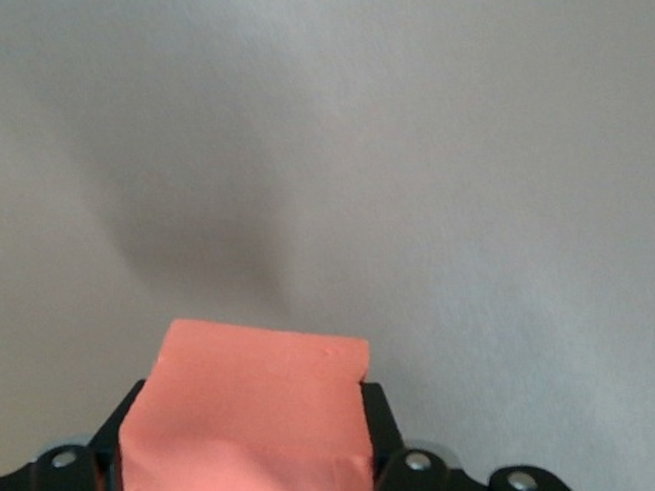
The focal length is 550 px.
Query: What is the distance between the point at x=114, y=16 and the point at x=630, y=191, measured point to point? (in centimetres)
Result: 24.6 centimetres
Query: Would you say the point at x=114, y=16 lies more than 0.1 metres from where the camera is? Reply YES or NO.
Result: YES
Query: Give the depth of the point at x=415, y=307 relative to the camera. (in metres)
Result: 0.269 metres
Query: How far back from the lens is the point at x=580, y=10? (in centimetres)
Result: 23.7 centimetres
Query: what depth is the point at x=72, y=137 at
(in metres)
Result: 0.252 metres
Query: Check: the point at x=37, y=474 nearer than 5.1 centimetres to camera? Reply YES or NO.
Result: NO
